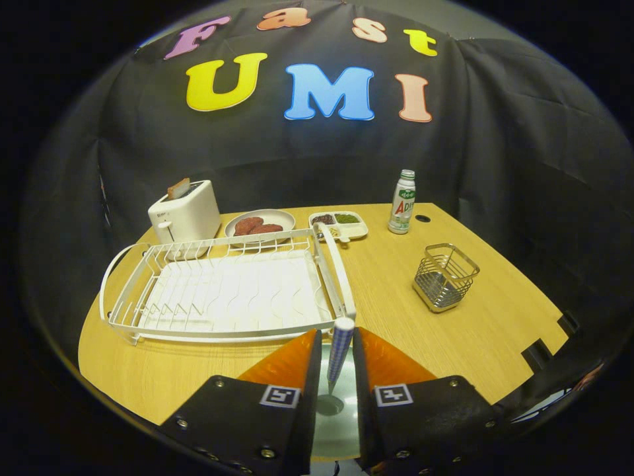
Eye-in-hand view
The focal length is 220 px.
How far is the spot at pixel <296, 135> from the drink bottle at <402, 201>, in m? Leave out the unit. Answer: 0.476
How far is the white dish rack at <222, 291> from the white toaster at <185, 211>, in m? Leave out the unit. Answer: 0.213
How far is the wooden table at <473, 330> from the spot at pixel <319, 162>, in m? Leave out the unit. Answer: 0.760
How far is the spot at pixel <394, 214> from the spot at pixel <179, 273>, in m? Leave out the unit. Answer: 0.566
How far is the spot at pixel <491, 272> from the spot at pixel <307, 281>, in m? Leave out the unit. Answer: 0.428
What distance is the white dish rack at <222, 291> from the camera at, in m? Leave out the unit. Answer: 0.386
